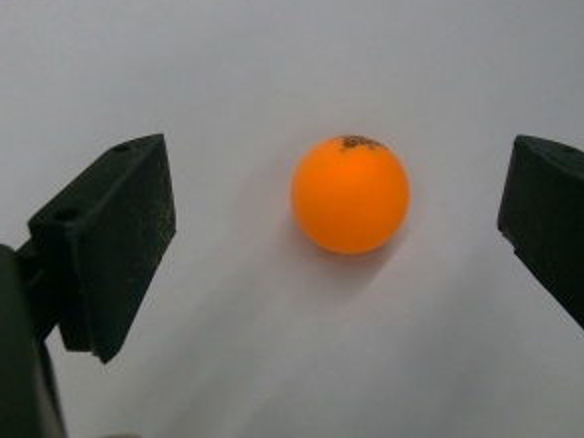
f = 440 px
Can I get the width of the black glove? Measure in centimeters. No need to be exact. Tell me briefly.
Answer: I can't tell, because I don't see any black glove.
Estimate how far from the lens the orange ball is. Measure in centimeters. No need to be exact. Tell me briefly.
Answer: The orange ball sits 13 centimetres from the camera.
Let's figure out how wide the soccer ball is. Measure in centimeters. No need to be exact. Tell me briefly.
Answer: I can't find the soccer ball in this picture.
